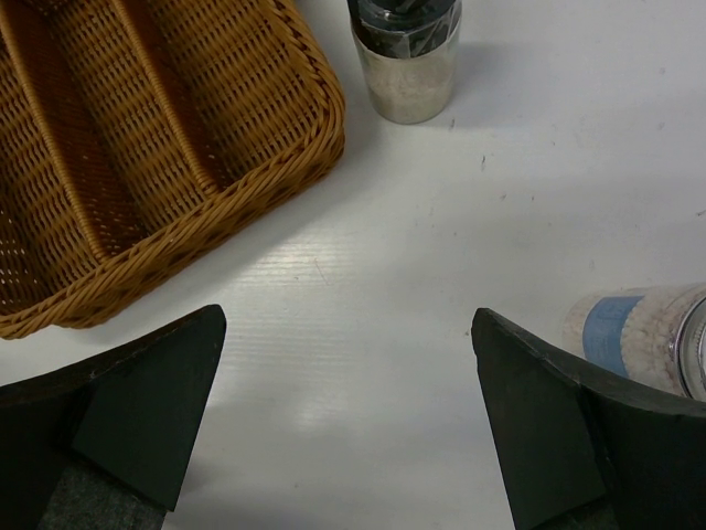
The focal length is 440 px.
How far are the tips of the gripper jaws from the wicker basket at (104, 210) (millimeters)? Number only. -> 246
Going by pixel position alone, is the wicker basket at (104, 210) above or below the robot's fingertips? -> above
